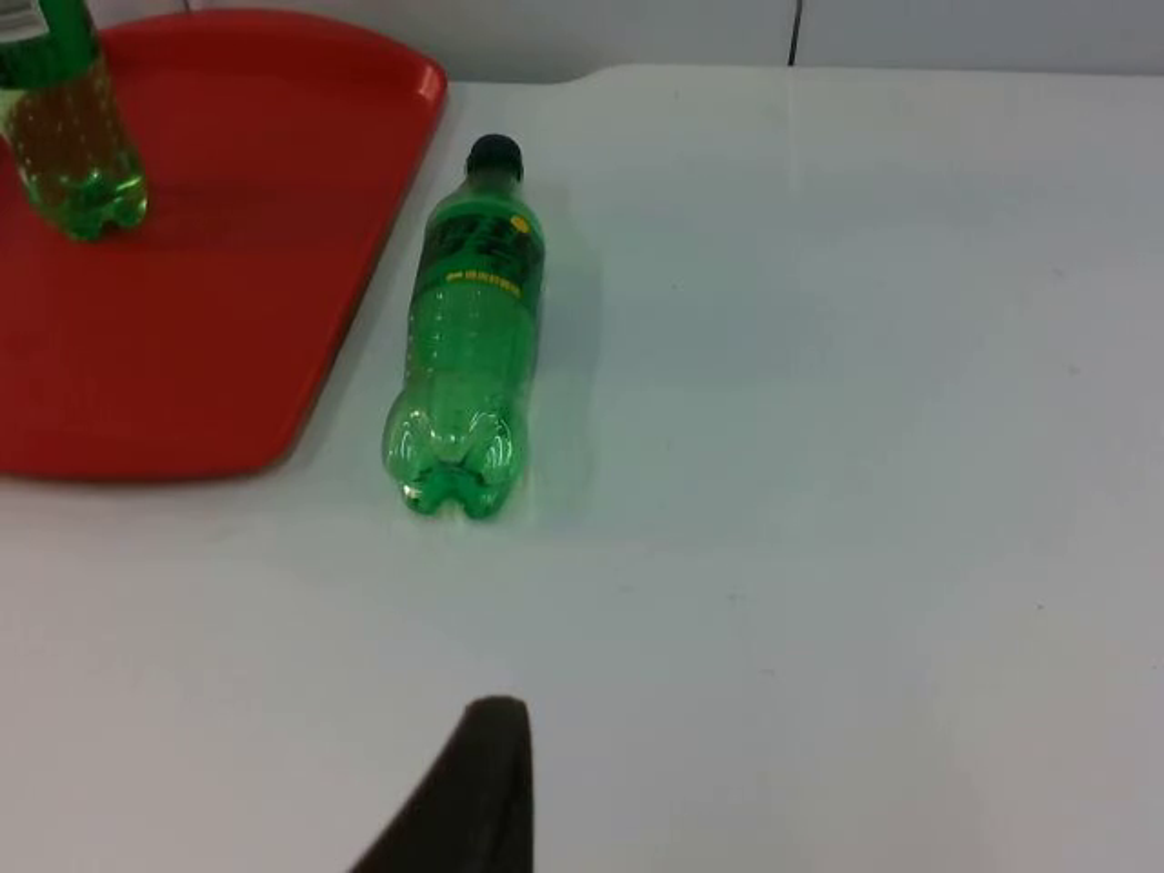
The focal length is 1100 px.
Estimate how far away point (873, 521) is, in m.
0.49
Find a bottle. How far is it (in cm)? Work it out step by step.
Pixel: (455, 431)
Edge pixels: (409, 319), (536, 331)
Size in pixels = √((536 - 409)² + (331 - 319)²) = 128 px
Physical size ≈ 5.9 cm
Depth = focal length × physical size / size in pixels = 1100 × 5.9 / 128 = 50.7 cm
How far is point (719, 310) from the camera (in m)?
0.58
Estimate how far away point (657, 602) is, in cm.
46.0
